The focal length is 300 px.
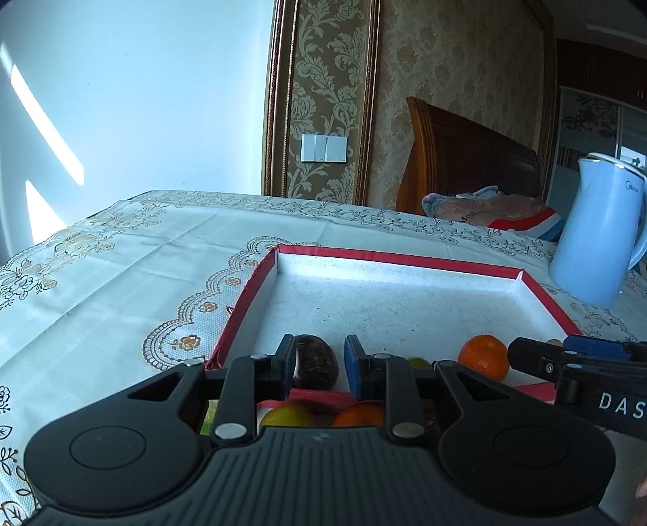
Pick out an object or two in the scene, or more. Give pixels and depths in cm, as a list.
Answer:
- dark brown oval fruit [316, 364]: 18.4 cm
- yellow-green fruit [287, 414]: 14.8 cm

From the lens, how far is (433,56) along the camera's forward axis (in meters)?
1.081

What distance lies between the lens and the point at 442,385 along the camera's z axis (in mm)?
83

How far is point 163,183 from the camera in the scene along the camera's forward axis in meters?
0.779

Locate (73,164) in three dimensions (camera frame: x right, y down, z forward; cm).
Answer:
(-69.7, -29.5, 60.3)

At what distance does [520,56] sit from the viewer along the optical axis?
147.4 centimetres

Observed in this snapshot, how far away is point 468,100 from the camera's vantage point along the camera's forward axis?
4.346 ft

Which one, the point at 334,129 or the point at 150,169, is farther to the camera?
the point at 334,129

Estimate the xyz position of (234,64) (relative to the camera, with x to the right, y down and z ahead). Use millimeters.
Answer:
(-249, -595, 710)

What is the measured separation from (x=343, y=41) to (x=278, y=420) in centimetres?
107.4

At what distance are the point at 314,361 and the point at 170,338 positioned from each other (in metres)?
0.132

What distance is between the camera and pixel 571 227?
0.364m

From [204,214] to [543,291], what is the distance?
54.2 centimetres

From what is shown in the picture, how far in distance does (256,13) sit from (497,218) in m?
1.141

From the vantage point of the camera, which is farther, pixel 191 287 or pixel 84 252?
pixel 84 252

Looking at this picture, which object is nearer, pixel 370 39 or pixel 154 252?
pixel 154 252

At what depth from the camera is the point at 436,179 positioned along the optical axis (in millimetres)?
1178

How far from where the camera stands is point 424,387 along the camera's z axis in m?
0.090
